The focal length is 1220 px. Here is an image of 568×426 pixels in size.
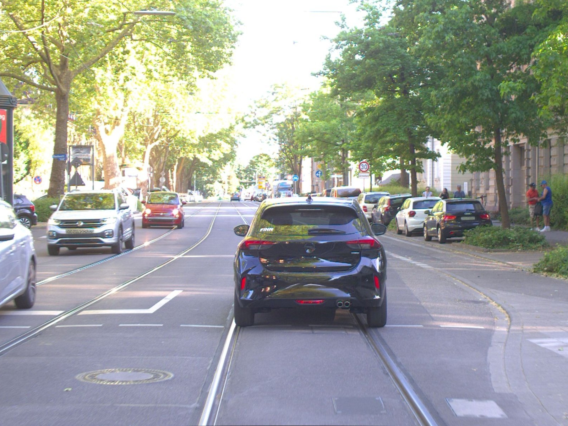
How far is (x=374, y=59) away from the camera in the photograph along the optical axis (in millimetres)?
49409

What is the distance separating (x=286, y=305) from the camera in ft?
41.6

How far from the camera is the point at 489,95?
32.8m

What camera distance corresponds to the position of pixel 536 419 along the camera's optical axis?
8.36 metres

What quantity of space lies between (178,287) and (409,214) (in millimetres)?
29358

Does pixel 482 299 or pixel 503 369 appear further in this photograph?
pixel 482 299

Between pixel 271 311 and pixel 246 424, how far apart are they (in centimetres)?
533

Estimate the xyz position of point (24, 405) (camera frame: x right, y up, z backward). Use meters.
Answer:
(-1.83, -1.35, -8.57)

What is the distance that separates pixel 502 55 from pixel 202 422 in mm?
25191

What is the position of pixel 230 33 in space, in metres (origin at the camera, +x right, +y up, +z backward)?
(-2.38, 7.87, -53.74)

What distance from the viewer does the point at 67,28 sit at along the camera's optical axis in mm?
61578

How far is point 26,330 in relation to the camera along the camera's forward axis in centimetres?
1301

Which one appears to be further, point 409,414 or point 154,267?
point 154,267

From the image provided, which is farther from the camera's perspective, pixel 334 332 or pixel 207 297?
pixel 207 297

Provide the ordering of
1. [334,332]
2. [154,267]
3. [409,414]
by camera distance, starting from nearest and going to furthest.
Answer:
[409,414] → [334,332] → [154,267]

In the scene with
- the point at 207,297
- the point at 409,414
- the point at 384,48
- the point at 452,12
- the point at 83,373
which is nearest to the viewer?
the point at 409,414

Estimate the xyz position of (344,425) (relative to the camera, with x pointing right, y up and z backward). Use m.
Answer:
(0.39, -1.37, -7.91)

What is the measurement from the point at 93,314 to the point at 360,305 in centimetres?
350

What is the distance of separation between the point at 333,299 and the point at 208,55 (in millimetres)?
49673

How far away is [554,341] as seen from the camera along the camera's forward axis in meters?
12.6

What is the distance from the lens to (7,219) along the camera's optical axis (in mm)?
14704

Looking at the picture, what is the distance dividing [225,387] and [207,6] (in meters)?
45.1

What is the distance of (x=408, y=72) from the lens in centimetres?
5174
